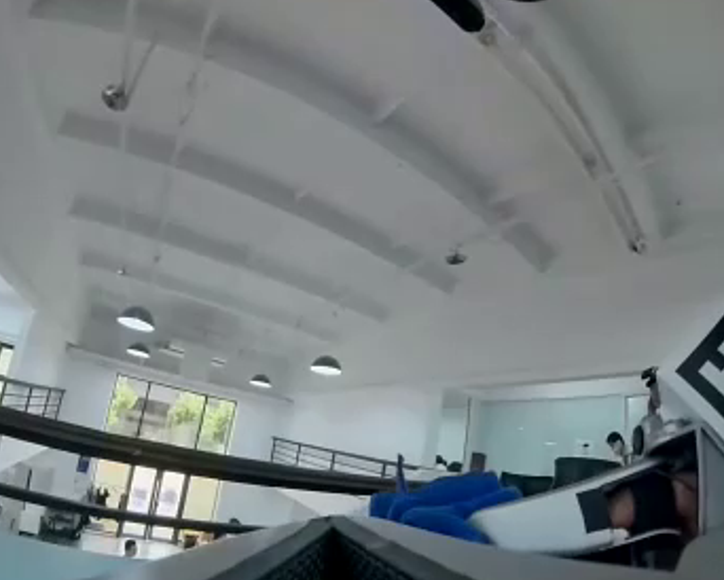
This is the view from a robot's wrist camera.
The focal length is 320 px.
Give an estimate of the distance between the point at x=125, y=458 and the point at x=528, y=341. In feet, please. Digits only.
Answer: 15.4
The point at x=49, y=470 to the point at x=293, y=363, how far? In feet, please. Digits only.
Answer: 19.8
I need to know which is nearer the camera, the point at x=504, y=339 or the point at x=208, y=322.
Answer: point at x=504, y=339
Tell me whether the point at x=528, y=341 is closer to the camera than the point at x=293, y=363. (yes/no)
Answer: Yes.
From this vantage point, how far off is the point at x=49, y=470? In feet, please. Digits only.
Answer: 11.8
